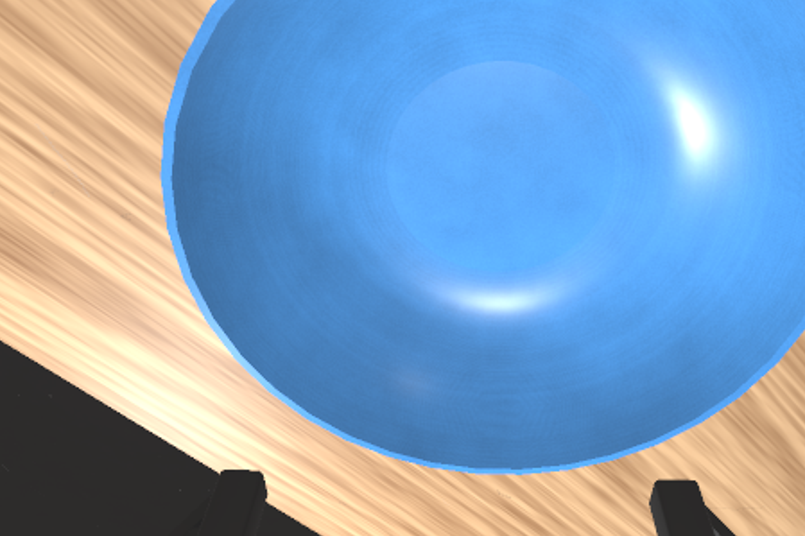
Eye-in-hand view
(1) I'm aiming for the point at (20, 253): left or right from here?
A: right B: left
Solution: B
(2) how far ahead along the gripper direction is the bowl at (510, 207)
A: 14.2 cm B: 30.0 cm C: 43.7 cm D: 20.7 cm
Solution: A
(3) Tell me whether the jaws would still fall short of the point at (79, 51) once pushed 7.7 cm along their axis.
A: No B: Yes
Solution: B
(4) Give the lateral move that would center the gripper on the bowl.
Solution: right by 1.7 cm
